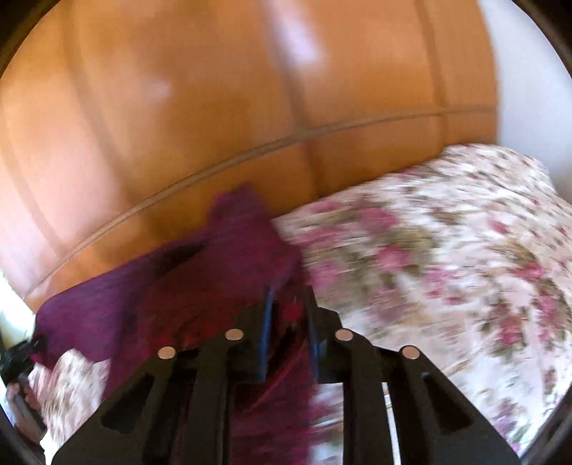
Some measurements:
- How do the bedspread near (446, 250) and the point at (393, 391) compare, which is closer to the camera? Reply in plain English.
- In the comparison between the bedspread near (446, 250) and the point at (393, 391), the closer to the camera is the point at (393, 391).
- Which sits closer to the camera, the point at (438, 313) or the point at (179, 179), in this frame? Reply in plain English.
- Of the point at (438, 313) and the point at (179, 179), the one in front from the camera's view is the point at (438, 313).
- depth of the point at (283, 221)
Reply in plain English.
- In camera coordinates, the point at (283, 221) has a depth of 42.8 cm.
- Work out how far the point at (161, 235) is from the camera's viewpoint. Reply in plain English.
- The distance between the lens and the point at (161, 235) is 41.3 cm.
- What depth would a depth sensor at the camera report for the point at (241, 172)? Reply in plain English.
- The depth of the point at (241, 172) is 37.9 cm.
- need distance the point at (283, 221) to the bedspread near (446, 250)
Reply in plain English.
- distance from the point at (283, 221) to the bedspread near (446, 250) is roughly 29.8 cm
